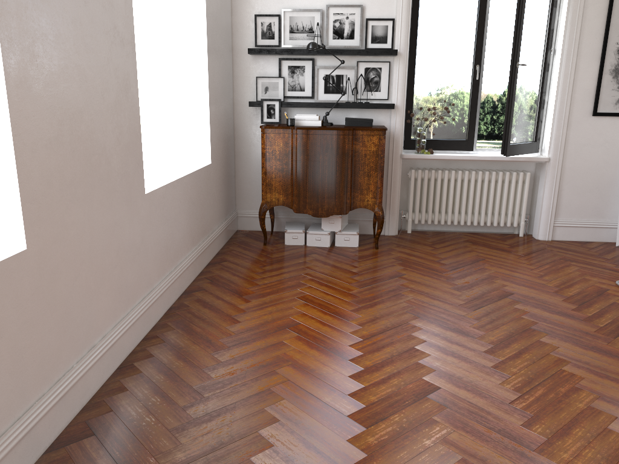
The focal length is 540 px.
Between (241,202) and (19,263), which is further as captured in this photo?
(241,202)

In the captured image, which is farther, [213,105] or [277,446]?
[213,105]

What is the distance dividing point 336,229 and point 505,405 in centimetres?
302

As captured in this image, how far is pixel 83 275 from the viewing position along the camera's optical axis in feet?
8.55

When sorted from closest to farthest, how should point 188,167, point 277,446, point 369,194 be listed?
point 277,446
point 188,167
point 369,194

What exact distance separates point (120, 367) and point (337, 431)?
4.32 ft

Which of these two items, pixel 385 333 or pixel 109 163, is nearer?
pixel 109 163

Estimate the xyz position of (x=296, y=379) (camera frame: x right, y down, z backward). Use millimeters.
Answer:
(-70, 738, -2907)

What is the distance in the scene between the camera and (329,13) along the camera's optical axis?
5438mm

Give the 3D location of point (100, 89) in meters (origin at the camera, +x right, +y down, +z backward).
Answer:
(-1.06, -0.78, -2.72)

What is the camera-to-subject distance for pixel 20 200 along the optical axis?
82.2 inches

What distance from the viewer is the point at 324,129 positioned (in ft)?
16.7

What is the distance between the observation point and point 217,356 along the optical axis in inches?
124

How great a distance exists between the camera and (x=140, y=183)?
328cm

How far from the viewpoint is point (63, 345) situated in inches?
96.2

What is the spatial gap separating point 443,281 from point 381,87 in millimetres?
2266

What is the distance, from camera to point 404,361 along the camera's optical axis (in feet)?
10.2

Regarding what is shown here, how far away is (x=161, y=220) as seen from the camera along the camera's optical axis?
3668 millimetres

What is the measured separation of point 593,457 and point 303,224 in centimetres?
386

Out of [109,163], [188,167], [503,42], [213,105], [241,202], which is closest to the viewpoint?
[109,163]

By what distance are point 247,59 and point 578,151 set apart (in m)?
3.62

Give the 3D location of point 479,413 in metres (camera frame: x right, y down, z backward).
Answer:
(0.83, 0.83, -2.62)

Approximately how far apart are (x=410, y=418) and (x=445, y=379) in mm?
454
